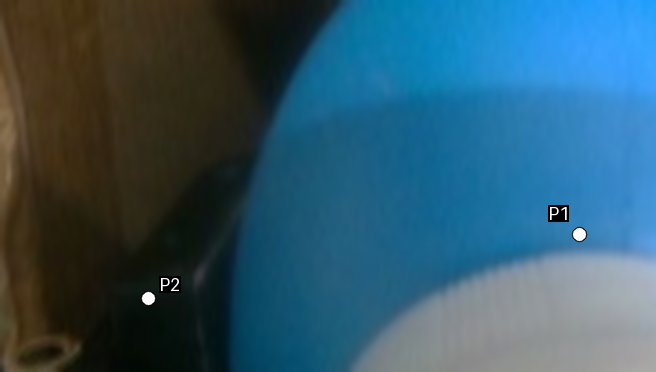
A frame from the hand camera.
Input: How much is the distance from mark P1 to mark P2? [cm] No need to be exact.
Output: 4
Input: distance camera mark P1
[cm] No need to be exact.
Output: 6
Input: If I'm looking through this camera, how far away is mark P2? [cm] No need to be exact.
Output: 8
